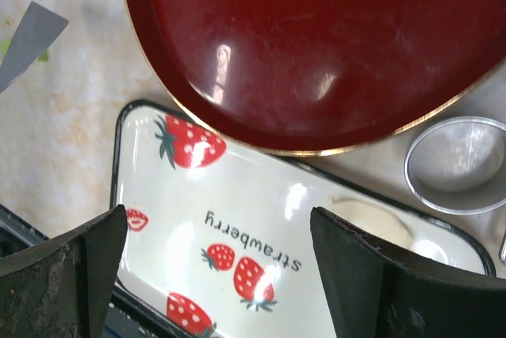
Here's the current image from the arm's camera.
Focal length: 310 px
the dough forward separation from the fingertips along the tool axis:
4.8cm.
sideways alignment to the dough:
11.8cm right.
